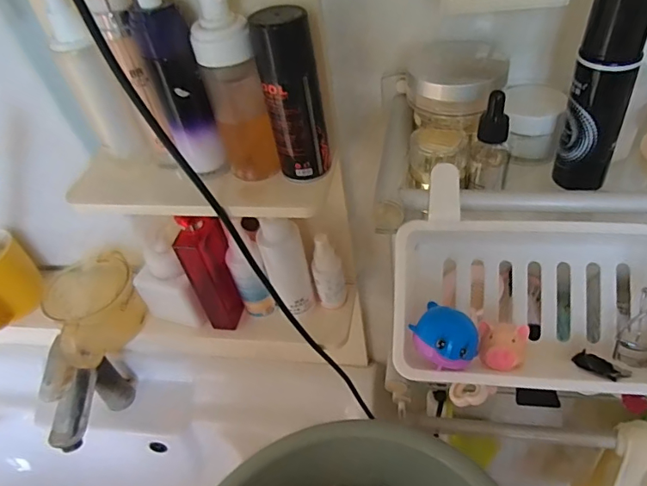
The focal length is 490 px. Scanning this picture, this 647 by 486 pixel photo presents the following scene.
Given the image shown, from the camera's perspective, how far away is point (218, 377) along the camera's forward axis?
82.5 cm

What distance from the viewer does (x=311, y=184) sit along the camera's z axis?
43.3 centimetres

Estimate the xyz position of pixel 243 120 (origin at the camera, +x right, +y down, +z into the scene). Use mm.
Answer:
(-65, -102, 412)

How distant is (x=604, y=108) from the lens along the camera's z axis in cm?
31.2

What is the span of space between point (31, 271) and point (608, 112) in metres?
0.666

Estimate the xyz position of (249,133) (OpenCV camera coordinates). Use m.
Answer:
(-0.061, -0.093, 0.420)

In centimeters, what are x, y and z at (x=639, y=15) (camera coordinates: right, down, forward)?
(18.7, -13.4, 27.5)

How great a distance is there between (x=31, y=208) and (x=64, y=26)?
28.3 cm

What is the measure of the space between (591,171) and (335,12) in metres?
0.233

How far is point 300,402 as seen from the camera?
826 mm

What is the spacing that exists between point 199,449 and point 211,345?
0.188m

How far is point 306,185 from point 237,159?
65 mm

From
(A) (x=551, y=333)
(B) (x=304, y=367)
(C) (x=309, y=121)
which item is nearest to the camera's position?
(A) (x=551, y=333)

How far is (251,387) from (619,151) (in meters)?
0.660

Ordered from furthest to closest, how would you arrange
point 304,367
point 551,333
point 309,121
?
point 304,367 > point 309,121 > point 551,333

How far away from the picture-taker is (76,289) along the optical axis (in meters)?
0.606

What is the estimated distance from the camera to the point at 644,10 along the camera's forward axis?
0.895ft

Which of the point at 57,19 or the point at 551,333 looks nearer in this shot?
the point at 551,333

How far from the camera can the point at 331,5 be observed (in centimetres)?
38.5

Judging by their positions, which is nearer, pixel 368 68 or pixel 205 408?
pixel 368 68

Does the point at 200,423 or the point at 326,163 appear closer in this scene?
the point at 326,163

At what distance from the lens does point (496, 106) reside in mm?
313

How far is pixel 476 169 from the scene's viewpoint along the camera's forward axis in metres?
0.343
